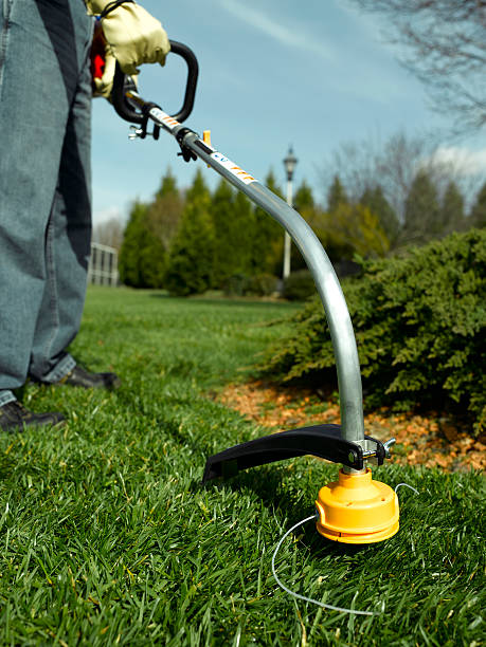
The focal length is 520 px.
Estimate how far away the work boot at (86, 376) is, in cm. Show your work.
Edges: (55, 382), (118, 380)
True size ≈ 34.7 cm
Size in pixels = √((118 - 55)² + (382 - 380)²) = 63 px
Distance from the camera = focal length × true size / size in pixels = 520 × 34.7 / 63 = 286.4 cm
